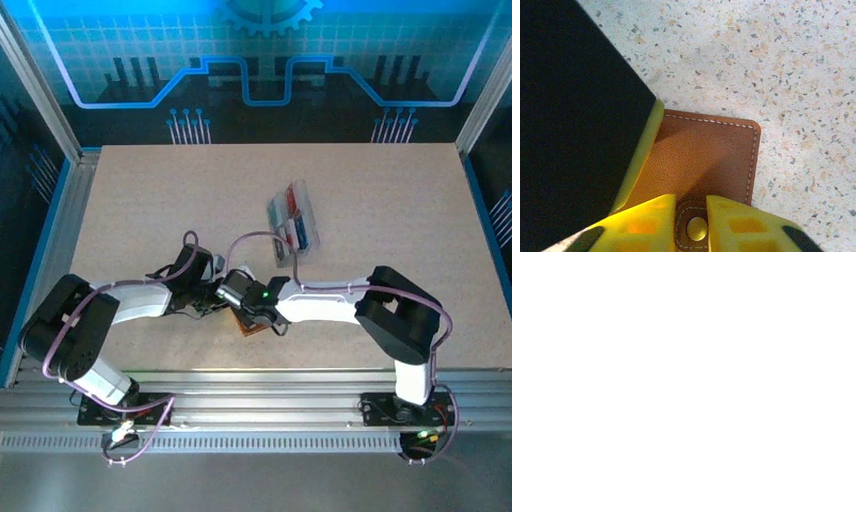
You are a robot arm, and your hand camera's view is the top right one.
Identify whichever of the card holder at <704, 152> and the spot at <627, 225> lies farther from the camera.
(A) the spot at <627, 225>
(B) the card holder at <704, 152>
(B) the card holder at <704, 152>
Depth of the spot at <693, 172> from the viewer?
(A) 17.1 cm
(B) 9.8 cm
(B) 9.8 cm
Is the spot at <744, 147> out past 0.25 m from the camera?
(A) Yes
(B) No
(B) No
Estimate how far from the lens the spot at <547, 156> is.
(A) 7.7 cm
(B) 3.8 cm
(B) 3.8 cm
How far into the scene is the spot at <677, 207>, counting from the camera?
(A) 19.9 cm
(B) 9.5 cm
(B) 9.5 cm
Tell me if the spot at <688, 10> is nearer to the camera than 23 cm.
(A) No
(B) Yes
(B) Yes
